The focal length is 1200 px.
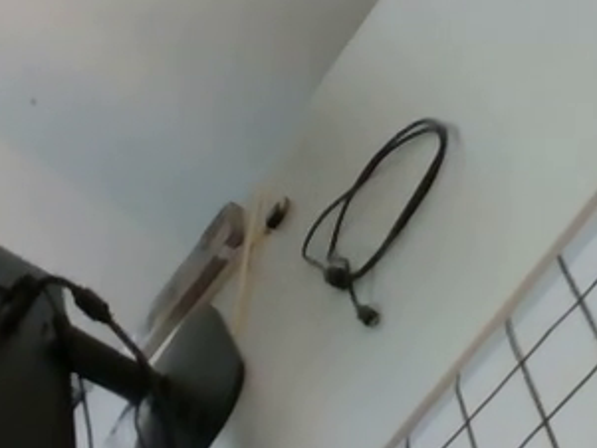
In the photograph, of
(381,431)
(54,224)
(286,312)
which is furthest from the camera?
(54,224)

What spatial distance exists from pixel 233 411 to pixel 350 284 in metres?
0.144

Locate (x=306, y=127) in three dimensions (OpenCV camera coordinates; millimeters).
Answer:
(8, -94, 1194)

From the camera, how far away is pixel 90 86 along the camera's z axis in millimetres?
1243

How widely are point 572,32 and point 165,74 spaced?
57.7 cm

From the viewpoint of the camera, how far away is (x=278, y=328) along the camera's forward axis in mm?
919

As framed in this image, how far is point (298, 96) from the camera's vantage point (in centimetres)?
127.0

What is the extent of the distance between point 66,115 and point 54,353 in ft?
1.288

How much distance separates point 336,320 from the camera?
2.690ft

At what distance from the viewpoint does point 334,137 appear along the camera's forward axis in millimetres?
1088

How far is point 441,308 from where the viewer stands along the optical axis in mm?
685

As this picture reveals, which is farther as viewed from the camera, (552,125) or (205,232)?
(205,232)

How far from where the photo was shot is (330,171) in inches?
40.90

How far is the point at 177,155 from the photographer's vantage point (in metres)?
1.284

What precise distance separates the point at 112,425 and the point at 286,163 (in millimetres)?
303

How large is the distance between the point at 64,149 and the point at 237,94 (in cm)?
18.5

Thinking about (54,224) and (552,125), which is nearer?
(552,125)

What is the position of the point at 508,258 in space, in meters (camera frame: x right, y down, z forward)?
(0.114, 0.018, 0.647)

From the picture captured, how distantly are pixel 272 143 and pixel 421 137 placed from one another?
1.374 ft

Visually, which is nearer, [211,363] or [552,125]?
[552,125]

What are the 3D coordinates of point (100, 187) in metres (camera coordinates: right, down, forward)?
(-0.206, -0.037, 1.290)

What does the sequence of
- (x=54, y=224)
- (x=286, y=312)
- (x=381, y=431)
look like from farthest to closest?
(x=54, y=224) > (x=286, y=312) > (x=381, y=431)

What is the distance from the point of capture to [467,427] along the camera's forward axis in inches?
22.90
